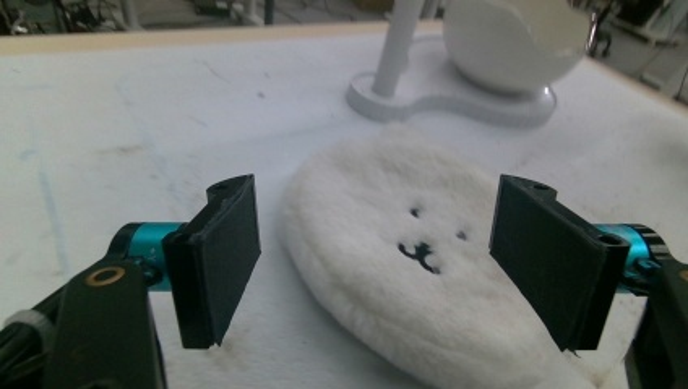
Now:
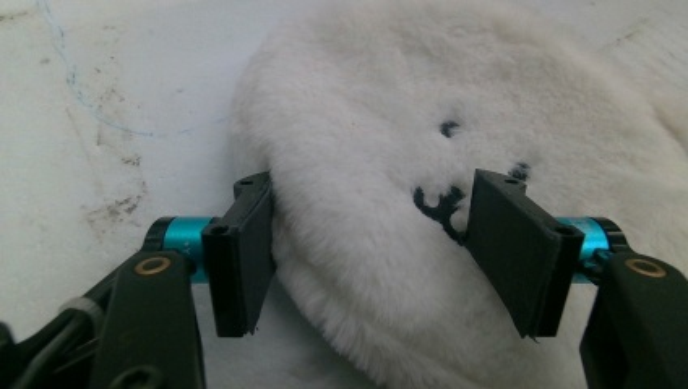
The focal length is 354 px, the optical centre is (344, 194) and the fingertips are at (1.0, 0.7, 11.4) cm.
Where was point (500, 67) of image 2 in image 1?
[442, 179]
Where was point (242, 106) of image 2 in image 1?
[291, 199]
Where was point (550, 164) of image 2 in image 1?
[477, 231]
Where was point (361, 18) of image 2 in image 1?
[357, 152]
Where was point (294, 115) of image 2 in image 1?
[323, 205]
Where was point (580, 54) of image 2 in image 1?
[484, 173]
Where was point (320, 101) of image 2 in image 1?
[337, 197]
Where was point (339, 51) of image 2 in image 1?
[346, 170]
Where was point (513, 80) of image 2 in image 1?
[450, 187]
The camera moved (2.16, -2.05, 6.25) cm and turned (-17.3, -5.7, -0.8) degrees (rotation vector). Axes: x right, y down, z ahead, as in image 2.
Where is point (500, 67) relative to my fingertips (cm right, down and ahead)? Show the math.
Same point in image 1: (442, 179)
Lens distortion: small
With the camera's turn undone = (442, 179) rotated by (17.3, 5.7, 0.8) degrees = (490, 66)
Disparity in x = 490 − 500 = -10 px
Pixels from centre = 490 − 344 = 146 px
Depth = (focal length × move right − pixels from centre × move ahead) / disparity = (354 × 2.16 − 146 × 6.25) / (-10) = (764.64 − 912.5) / (-10) = -147.86 / (-10) = 14.8 cm
Right of the camera = (x − centre x) × depth / focal length = (500 − 344) × 14.8 / 354 = 6.5 cm
Down from the camera = (y − centre y) × depth / focal length = (67 − 194) × 14.8 / 354 = -5.3 cm
Offset = (right, down, depth) − fingertips = (6.5, -5.3, 14.8) − (1.0, 0.7, 11.4) = (5.5, -6.0, 3.4) cm
Between the fingers? no
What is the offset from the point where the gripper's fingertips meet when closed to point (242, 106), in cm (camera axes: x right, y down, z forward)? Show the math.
Same point in image 1: (291, 199)
Lens distortion: small
With the camera's turn undone = (291, 199) rotated by (17.3, 5.7, 0.8) degrees = (326, 89)
Disparity in x = 326 − 242 = 84 px
Pixels from centre = 326 − 344 = -18 px
Depth = (focal length × move right − pixels from centre × move ahead) / disparity = (354 × 2.16 − (-18) × 6.25) / 84 = (764.64 − (-112.5)) / 84 = 877.14 / 84 = 10.4 cm
Right of the camera = (x − centre x) × depth / focal length = (242 − 344) × 10.4 / 354 = -3.0 cm
Down from the camera = (y − centre y) × depth / focal length = (106 − 194) × 10.4 / 354 = -2.6 cm
Offset = (right, down, depth) − fingertips = (-3.0, -2.6, 10.4) − (1.0, 0.7, 11.4) = (-4.0, -3.3, -1.0) cm
Between the fingers? no
